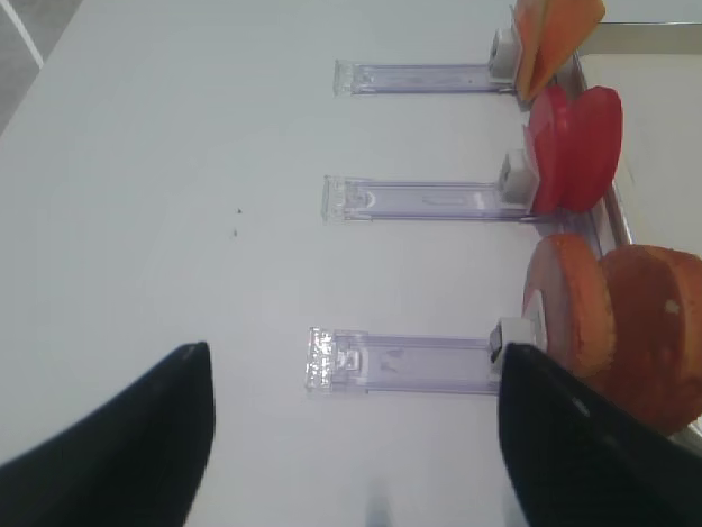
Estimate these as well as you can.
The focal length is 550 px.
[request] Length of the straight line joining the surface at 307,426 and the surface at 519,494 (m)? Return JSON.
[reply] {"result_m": 0.220}
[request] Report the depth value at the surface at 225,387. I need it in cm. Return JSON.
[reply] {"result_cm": 33.4}
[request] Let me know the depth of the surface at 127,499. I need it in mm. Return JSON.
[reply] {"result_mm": 81}
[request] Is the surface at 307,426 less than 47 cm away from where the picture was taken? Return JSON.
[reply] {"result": true}
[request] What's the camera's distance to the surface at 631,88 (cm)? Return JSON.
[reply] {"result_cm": 45.8}
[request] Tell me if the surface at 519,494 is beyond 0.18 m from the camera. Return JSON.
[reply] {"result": false}
